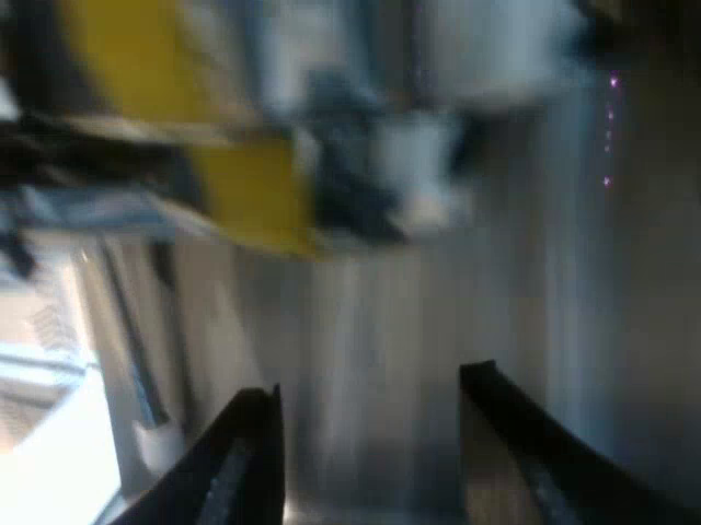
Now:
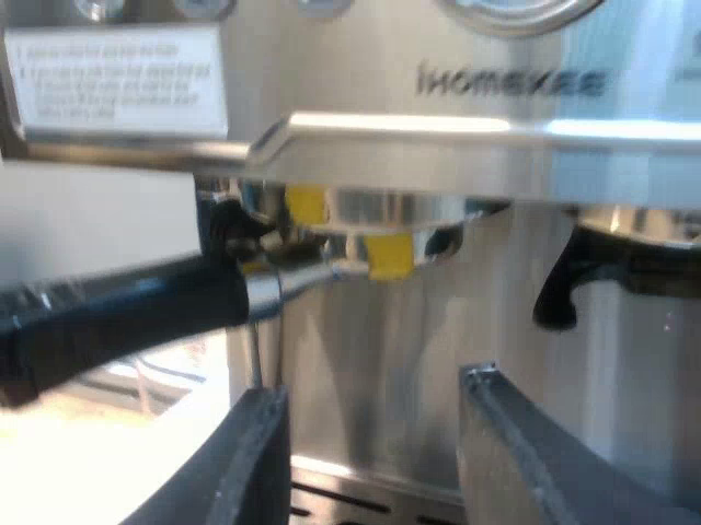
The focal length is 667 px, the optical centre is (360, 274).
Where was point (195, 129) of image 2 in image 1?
out of view
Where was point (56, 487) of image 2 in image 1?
out of view
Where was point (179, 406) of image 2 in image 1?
[47, 421]
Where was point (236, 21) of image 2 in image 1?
out of view
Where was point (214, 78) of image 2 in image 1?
out of view
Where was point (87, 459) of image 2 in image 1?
out of view
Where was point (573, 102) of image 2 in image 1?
out of view
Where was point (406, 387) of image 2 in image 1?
[386, 376]
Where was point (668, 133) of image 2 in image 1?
out of view
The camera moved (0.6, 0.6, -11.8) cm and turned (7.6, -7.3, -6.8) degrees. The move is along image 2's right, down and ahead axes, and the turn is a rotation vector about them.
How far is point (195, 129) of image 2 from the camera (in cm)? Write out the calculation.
In image 1: out of view, so can't triangulate
Depth by eye ~ 17.4 cm
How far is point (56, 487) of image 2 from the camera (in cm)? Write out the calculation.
In image 1: out of view, so can't triangulate
Depth by eye ~ 42.1 cm
